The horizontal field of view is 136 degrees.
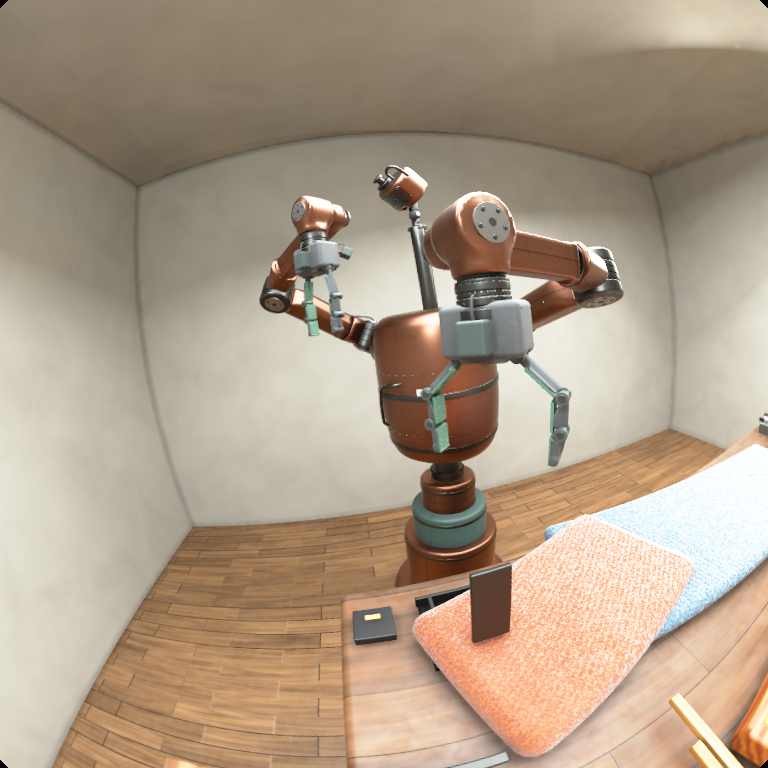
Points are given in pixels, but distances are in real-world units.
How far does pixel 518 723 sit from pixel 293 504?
211.4 centimetres

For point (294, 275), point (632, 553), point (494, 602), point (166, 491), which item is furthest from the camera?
point (166, 491)

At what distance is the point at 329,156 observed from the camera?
5.783 ft

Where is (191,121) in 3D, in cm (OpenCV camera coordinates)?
(-108.7, -148.2, 116.6)

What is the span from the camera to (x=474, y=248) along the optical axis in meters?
0.295

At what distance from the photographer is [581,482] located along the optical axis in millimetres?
2052

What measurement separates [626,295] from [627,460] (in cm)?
141.0

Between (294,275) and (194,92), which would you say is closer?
(294,275)

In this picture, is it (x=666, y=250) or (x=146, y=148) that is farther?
(x=666, y=250)

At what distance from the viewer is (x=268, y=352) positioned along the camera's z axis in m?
1.940

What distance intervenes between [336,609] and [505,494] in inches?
56.31

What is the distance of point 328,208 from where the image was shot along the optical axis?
0.646m

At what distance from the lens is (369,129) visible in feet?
5.584

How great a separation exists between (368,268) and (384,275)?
109 millimetres

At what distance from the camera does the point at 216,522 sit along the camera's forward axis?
2086 mm

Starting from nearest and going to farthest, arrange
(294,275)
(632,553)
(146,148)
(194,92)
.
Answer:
1. (632,553)
2. (294,275)
3. (194,92)
4. (146,148)

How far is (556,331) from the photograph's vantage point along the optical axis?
84.03 inches

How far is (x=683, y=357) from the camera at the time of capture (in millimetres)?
2215

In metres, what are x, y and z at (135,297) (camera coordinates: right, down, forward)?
(-1.721, -0.599, 1.727)

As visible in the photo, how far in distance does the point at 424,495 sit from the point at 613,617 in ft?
2.759

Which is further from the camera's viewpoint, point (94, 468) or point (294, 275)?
point (94, 468)

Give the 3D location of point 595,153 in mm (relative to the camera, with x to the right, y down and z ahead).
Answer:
(1814, -1977, 1855)

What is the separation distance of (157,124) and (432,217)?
182.3 centimetres
